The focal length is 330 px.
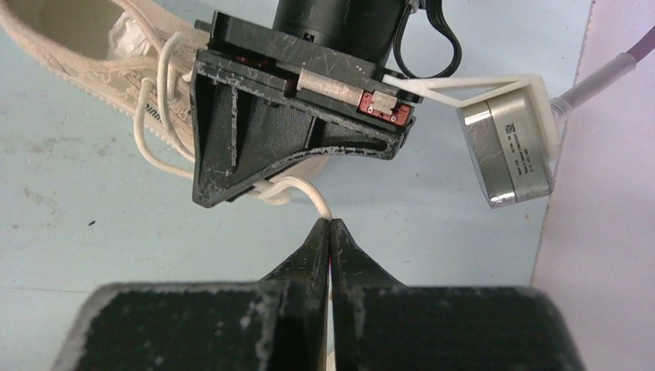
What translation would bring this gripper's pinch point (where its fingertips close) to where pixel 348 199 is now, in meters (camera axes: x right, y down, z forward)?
(0.021, -0.004, 0.212)

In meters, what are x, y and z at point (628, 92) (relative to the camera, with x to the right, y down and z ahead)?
(0.394, -0.124, 0.434)

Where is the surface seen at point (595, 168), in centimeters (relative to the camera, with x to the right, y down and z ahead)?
(36.7, -2.5, 45.5)

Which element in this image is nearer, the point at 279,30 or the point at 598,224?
the point at 279,30

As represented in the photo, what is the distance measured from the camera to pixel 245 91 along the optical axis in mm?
154

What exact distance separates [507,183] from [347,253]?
6.9 cm

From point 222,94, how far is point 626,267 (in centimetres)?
51.0

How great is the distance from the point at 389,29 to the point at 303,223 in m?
0.233

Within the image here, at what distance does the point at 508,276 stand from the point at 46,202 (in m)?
0.543

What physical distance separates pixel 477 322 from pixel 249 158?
0.495 feet

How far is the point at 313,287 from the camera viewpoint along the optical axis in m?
0.076

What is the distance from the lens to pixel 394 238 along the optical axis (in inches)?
15.41

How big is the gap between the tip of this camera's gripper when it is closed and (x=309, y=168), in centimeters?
15.5

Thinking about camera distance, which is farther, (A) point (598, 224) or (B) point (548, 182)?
(A) point (598, 224)

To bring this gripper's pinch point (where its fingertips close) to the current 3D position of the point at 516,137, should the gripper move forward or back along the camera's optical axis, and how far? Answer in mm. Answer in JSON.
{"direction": "back", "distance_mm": 31}

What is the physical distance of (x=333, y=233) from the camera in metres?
0.122

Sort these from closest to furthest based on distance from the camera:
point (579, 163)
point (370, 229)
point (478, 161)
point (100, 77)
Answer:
point (478, 161) < point (100, 77) < point (370, 229) < point (579, 163)

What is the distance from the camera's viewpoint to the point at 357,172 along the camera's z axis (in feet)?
1.187

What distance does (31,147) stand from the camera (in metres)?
0.250

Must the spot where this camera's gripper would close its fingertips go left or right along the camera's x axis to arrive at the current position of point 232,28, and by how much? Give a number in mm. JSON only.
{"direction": "left", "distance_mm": 39}

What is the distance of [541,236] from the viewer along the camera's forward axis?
0.502m

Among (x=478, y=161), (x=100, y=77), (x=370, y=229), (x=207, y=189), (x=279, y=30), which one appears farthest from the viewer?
(x=370, y=229)

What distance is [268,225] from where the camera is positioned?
0.330m

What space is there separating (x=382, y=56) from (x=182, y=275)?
0.263 meters

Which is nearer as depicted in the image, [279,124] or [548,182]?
[548,182]

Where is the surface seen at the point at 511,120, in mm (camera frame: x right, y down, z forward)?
(64, -23, 117)

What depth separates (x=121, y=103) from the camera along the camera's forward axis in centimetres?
22.6
